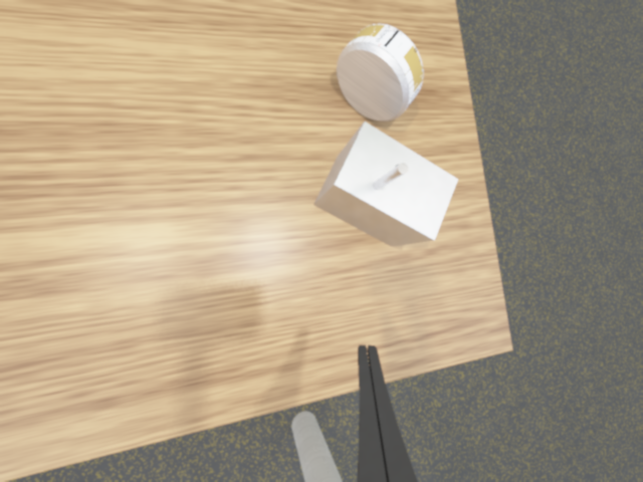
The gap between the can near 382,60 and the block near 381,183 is 0.052 meters.
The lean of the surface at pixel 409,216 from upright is 90°.
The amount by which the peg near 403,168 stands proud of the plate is 0.042 meters.
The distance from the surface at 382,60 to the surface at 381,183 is 0.118 meters.
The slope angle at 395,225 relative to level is 89°.
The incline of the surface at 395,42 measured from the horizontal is 6°.
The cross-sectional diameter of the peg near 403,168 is 0.008 meters.
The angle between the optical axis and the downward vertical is 15°.
